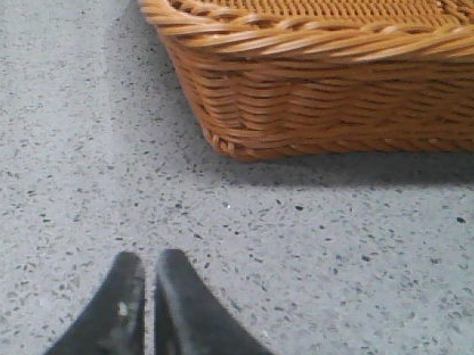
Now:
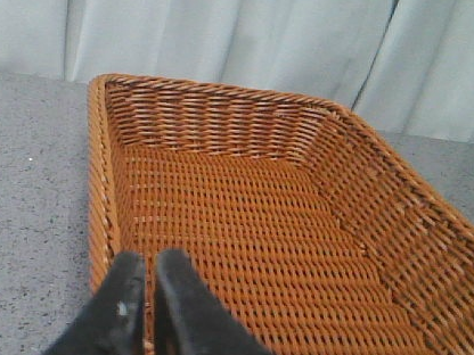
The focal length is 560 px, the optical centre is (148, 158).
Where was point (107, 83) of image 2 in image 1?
out of view
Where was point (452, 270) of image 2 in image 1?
out of view
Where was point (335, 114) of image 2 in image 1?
out of view
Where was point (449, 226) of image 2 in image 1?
out of view
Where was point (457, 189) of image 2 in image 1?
out of view
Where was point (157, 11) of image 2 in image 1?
out of view
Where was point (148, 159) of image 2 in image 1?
out of view
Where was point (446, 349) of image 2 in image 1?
out of view
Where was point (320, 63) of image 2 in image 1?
out of view
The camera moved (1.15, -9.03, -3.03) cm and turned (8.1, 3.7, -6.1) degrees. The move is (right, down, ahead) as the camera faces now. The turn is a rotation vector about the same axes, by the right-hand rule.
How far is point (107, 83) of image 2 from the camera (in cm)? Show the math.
Same point in image 1: out of view, so can't triangulate
Estimated depth: about 47.6 cm
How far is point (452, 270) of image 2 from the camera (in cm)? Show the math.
Same point in image 1: out of view, so can't triangulate
Estimated depth: about 34.5 cm
